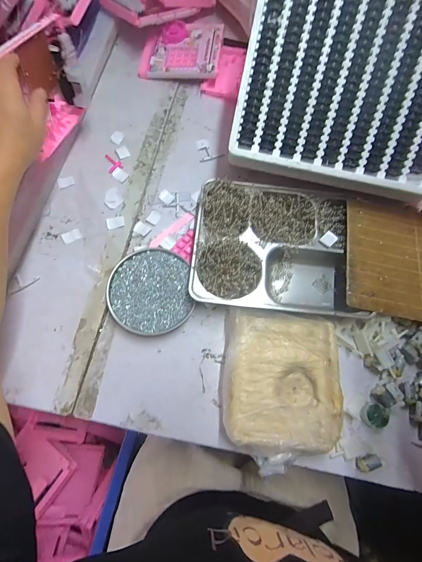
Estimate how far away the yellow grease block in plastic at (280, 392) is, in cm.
41.8
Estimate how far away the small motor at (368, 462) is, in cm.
39.7
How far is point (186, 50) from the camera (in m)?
0.576
